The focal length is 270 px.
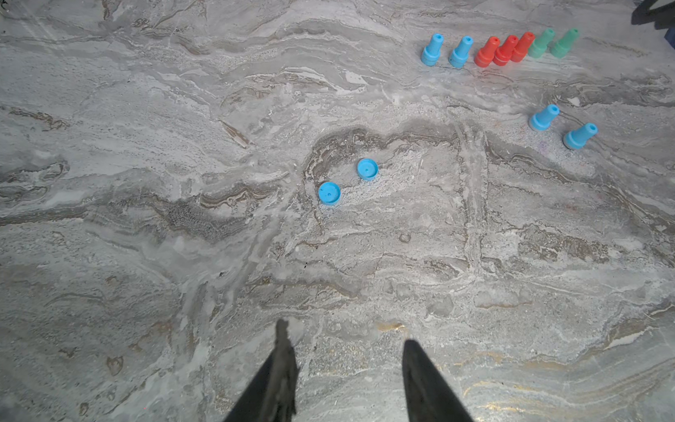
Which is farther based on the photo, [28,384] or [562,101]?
[562,101]

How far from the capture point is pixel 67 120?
34.2 centimetres

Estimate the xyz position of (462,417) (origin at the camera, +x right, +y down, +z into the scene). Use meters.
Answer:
(0.029, 0.045, 0.065)

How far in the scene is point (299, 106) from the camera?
1.232ft

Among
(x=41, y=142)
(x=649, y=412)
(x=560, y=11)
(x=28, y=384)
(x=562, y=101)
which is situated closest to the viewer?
(x=28, y=384)

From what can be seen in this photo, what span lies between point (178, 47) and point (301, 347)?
0.413 metres

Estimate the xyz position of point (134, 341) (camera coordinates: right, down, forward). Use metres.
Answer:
(-0.186, 0.112, 0.266)

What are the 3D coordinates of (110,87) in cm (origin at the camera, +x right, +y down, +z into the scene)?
(-29.3, -15.0, 36.4)

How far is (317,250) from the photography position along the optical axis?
307mm

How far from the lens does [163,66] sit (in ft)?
1.257

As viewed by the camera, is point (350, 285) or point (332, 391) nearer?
point (332, 391)

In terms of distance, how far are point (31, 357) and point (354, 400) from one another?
0.939 feet

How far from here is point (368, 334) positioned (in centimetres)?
28.1

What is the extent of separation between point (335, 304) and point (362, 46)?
0.363 m

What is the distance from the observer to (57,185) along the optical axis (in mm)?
313

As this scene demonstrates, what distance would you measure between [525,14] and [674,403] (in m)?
0.574

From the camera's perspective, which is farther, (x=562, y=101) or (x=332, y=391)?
(x=562, y=101)

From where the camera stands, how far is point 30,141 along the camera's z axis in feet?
1.081

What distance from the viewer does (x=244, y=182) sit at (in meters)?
0.329

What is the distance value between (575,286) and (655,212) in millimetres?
178

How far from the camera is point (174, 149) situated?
338 mm

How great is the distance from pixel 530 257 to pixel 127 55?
581 mm

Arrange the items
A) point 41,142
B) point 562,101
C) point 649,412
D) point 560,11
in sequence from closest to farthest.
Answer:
point 649,412 < point 41,142 < point 562,101 < point 560,11
